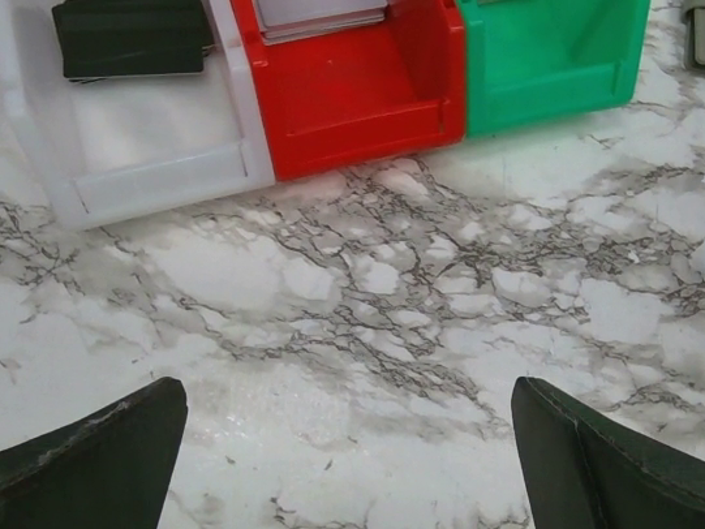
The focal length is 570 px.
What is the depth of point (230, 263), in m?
0.346
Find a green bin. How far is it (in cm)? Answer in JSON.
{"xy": [554, 48], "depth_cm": 40.6}
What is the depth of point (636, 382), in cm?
35.6
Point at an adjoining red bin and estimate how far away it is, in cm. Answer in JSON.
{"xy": [359, 85], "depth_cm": 38.3}
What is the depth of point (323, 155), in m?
0.333
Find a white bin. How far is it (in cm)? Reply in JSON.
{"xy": [140, 146], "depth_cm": 35.8}
